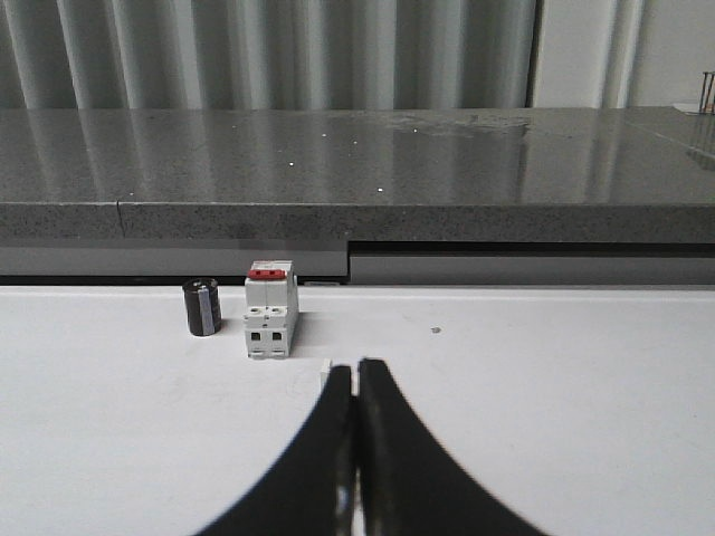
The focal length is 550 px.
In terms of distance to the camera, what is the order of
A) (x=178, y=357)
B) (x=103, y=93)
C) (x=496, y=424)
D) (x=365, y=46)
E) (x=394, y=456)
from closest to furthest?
(x=394, y=456)
(x=496, y=424)
(x=178, y=357)
(x=365, y=46)
(x=103, y=93)

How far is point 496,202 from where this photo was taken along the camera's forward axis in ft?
1.783

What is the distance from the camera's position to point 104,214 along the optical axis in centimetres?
55.5

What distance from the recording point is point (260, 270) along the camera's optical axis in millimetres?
461

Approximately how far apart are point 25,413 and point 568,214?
1.615 ft

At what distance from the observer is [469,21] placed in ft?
3.320

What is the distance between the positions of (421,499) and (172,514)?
1.001 ft

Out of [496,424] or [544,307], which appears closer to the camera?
[496,424]

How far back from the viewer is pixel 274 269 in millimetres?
463

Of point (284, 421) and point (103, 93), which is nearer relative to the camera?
point (284, 421)

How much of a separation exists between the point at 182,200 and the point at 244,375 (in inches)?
8.22

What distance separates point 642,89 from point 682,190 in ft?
1.979

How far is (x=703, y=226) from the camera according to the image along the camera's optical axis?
536 millimetres

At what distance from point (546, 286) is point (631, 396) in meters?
0.180

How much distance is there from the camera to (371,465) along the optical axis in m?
0.085

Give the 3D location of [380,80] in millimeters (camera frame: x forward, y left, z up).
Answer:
(1038, -50, 328)

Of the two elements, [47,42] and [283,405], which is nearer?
[283,405]

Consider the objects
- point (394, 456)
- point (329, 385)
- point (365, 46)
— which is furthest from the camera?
point (365, 46)

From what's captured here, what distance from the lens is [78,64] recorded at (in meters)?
1.056

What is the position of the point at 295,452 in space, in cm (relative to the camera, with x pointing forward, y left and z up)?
(7.9, 0.8, -2.8)

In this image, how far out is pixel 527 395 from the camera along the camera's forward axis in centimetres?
41.6

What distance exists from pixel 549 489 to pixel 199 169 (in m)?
0.520

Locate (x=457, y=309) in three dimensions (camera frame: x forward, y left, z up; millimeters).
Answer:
(536, -101, -53)
